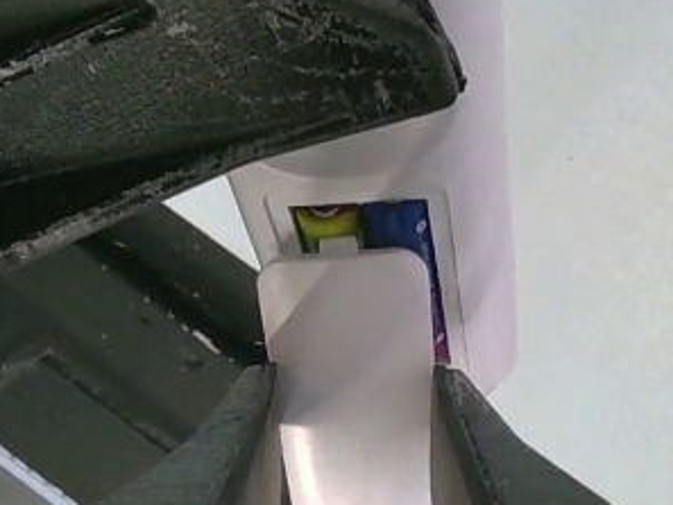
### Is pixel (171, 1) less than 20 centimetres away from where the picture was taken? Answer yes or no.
Yes.

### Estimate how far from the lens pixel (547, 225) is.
The camera is 35.2 centimetres from pixel (547, 225).

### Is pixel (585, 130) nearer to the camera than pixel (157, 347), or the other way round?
Pixel (585, 130) is in front.

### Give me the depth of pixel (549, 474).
Depth: 9.5 centimetres.

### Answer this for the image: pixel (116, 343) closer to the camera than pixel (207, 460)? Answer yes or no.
No.

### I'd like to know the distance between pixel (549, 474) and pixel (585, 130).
Roughly 26.5 centimetres.

